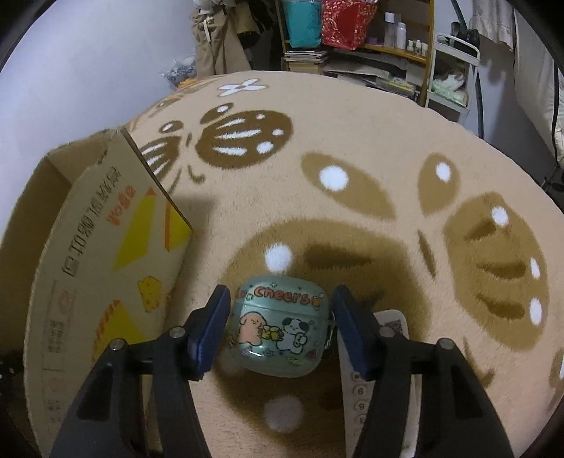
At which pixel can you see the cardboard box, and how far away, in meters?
[105, 253], 0.082 meters

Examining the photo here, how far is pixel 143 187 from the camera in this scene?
0.106 m

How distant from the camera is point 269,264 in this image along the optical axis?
0.147 m

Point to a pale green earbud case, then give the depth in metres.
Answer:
[278,327], 0.101 metres

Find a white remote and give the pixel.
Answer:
(363, 391)

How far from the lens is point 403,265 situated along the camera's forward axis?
0.133 metres

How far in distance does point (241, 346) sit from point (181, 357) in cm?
4.1

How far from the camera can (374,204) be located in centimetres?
16.0

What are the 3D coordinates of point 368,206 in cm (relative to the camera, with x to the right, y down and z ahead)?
(6.8, -2.2, 15.9)

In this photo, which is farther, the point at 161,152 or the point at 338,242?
the point at 161,152

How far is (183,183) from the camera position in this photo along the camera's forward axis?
0.199m

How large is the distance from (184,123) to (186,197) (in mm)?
152

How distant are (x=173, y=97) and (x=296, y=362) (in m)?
0.580

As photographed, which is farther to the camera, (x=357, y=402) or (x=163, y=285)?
(x=163, y=285)

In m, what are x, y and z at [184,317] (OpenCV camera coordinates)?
(-0.067, 0.059, 0.135)

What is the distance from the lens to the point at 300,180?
17.9cm

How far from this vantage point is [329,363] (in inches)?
4.39

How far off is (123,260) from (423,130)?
32.2 centimetres

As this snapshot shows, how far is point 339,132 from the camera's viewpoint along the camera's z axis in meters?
0.209

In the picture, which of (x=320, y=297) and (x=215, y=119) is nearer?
(x=320, y=297)
